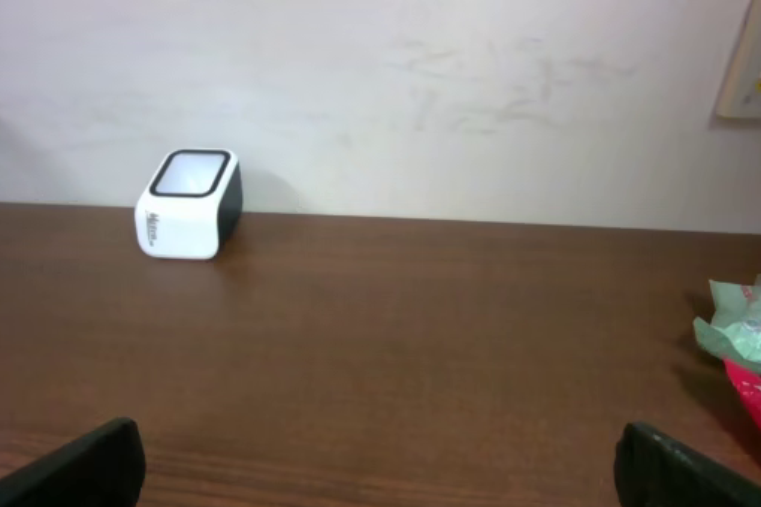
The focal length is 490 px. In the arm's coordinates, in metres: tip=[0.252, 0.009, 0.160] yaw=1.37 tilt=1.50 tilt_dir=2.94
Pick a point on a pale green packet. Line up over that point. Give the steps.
Pale green packet: pixel (758, 331)
Going straight down, the gripper lands: below the picture
Gap right in the picture ≈ 0.280 m
Gap up in the picture ≈ 0.222 m
Picture right, in the arm's axes = (cos(yaw), sin(yaw)) = (cos(1.37), sin(1.37)) = (0.199, 0.980)
Picture up, in the arm's axes = (-sin(yaw), cos(yaw)) = (-0.980, 0.199)
Move = gap right × picture right + gap up × picture up = 0.280 × (0.199, 0.980) + 0.222 × (-0.980, 0.199) = (-0.162, 0.319) m
Goal = tip + move = (0.252, 0.009) + (-0.162, 0.319) = (0.090, 0.328) m
Distance to move = √((-0.162)² + 0.319²) = 0.358 m
Lined up before moving (within 0.02 m)? 0.358 ≥ 0.02, so no
